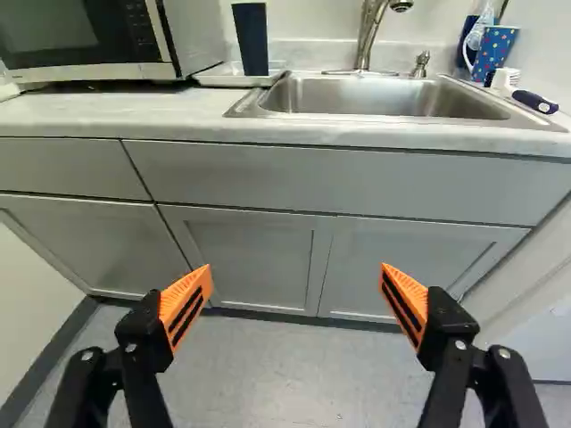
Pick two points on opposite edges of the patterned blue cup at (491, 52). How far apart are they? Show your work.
Real size ≈ 7.8 cm
Edges: (479, 48), (505, 58)
Size in the image = √((505 − 479)² + (58 − 48)²) = 28 px
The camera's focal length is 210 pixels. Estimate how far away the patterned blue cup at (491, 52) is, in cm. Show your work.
Distance from the camera = focal length × real size ÷ size in the image = 210 × 7.8 ÷ 28 = 58.5 cm
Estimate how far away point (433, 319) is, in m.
0.11
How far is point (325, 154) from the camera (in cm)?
40.2
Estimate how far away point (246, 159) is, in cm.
42.2
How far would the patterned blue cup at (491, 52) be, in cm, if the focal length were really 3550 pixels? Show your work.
Distance from the camera = focal length × real size ÷ size in the image = 3550 × 7.8 ÷ 28 = 988.9 cm
